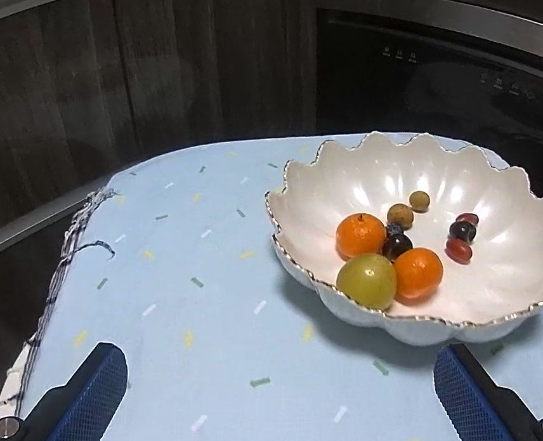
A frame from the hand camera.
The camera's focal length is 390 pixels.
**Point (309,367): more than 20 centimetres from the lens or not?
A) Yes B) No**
A) Yes

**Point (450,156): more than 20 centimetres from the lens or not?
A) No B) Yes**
B) Yes

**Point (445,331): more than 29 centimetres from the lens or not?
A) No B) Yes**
A) No

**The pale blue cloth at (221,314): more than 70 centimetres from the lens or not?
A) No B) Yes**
A) No

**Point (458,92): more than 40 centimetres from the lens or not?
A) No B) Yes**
B) Yes

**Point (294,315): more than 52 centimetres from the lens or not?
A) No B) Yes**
A) No

